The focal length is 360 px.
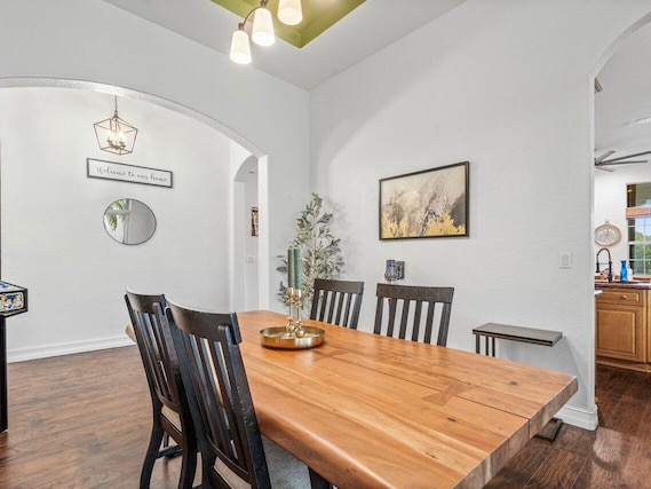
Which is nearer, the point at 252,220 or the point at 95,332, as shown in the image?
the point at 95,332

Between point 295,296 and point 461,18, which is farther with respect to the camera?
point 461,18

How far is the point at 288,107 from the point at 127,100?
2.14 metres

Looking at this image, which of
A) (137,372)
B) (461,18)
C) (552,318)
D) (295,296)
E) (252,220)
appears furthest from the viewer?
(252,220)

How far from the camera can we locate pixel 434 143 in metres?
3.15

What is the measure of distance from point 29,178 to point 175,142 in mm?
1685

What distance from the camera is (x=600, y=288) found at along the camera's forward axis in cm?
359

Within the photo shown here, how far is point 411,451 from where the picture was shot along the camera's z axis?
749 mm

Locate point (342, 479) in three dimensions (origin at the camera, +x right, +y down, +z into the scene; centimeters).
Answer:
(4, 48, 72)

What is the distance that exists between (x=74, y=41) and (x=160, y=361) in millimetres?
2748

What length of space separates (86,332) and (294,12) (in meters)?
4.30

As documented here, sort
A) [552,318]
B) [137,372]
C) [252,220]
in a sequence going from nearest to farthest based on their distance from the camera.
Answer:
1. [552,318]
2. [137,372]
3. [252,220]

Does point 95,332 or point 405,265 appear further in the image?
point 95,332

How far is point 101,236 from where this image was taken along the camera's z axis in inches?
175

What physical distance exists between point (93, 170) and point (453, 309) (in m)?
4.38

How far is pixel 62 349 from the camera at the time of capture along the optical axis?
416cm

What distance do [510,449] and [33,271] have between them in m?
4.83

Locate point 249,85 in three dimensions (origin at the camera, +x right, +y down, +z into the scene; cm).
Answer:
(-81, -172, 391)

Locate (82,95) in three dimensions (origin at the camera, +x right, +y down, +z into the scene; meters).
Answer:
(-2.88, -1.77, 4.37)

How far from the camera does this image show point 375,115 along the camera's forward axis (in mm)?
3680

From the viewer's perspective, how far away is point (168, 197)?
16.3ft

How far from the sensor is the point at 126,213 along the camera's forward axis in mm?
4628

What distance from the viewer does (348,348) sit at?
5.21 feet
